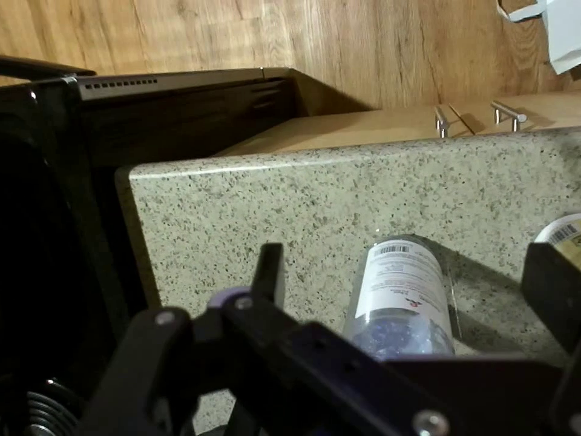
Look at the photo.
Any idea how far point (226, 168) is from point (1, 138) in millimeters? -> about 210 mm
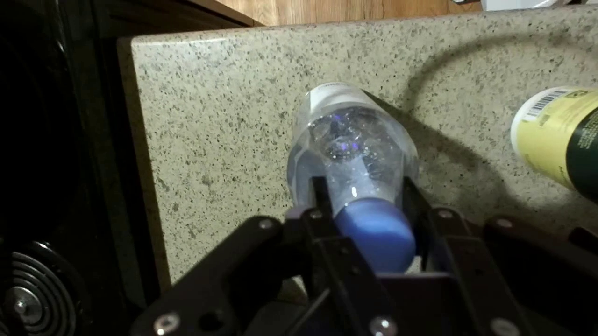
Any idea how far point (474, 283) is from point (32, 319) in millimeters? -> about 539 mm
